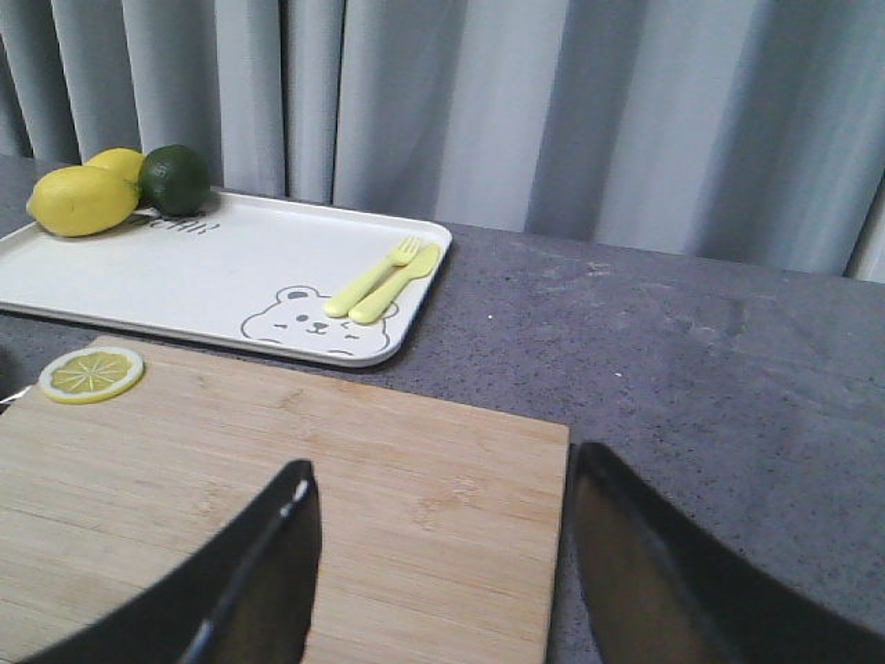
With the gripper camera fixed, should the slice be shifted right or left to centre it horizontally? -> right
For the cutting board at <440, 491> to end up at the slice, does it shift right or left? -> left
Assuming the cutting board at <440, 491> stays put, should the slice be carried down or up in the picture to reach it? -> down
